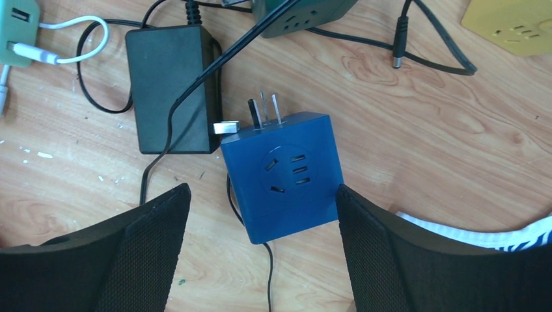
Ignoring sideways offset, the black adapter at (171, 52) is ahead of the fingertips along the gripper's axis by 6.2 cm.
Right now, the blue cube socket is 2.1 cm from the gripper tips.
For the fingertips to be even with the striped cloth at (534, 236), the arm must advance 1.9 cm.
